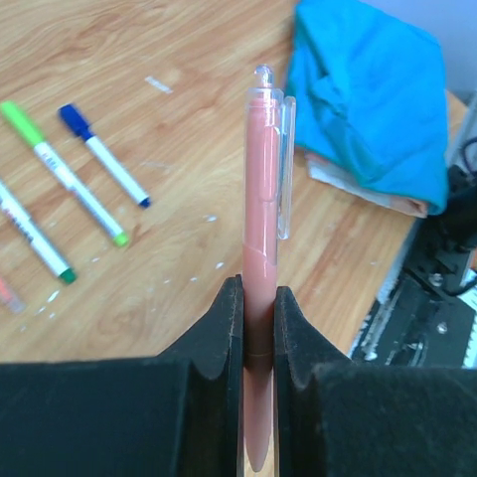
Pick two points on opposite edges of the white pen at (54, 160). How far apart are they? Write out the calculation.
Real span ≈ 14.3 cm
Edges: (4, 102), (125, 244)
Apparent span = √((125 − 4)² + (244 − 102)²) = 187 px
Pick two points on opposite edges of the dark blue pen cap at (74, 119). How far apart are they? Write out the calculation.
Real span ≈ 3.1 cm
Edges: (63, 106), (88, 137)
Apparent span = √((88 − 63)² + (137 − 106)²) = 40 px
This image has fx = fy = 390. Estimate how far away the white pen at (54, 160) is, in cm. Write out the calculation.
Distance = focal length × real span ÷ apparent span = 390 × 14.3 ÷ 187 = 29.8 cm
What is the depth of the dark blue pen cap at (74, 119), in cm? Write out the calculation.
Distance = focal length × real span ÷ apparent span = 390 × 3.1 ÷ 40 = 30.2 cm
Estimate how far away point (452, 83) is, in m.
0.65
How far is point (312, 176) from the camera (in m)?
0.40
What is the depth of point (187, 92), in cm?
38.1
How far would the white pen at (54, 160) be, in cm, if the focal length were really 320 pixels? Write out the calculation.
Distance = focal length × real span ÷ apparent span = 320 × 14.3 ÷ 187 = 24.5 cm
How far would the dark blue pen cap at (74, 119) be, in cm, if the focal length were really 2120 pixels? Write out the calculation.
Distance = focal length × real span ÷ apparent span = 2120 × 3.1 ÷ 40 = 164.3 cm
